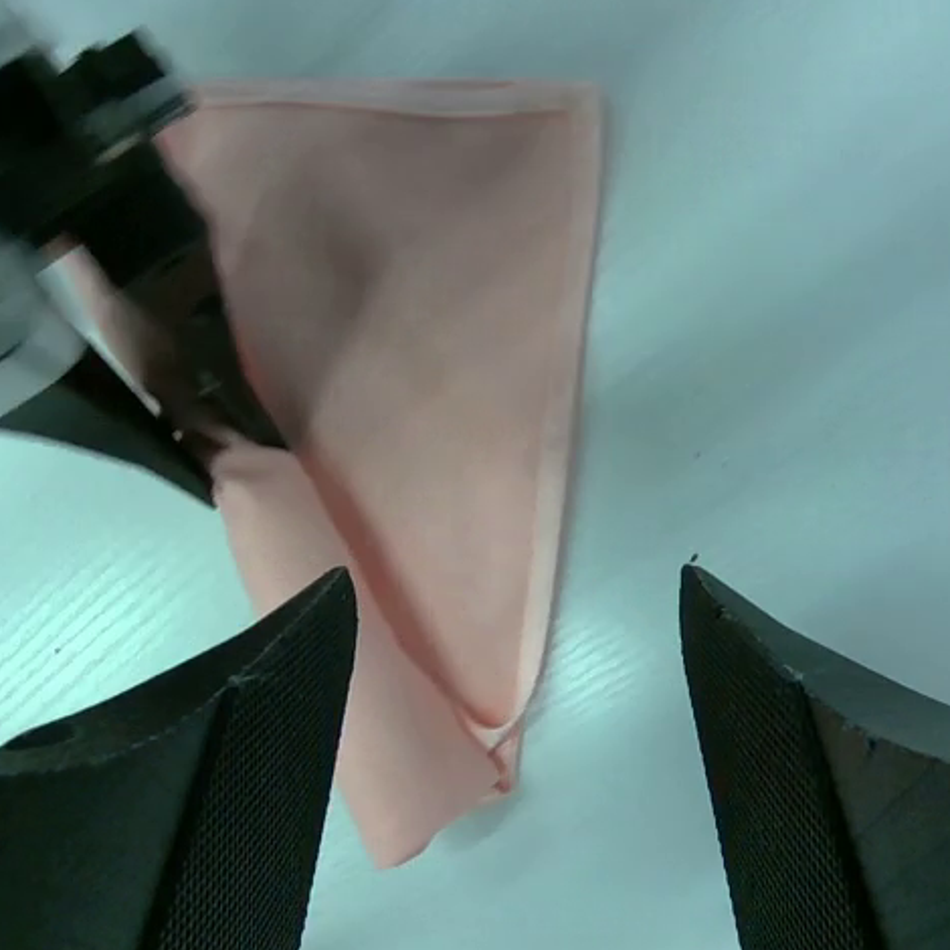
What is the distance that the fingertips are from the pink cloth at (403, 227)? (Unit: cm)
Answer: 13.8
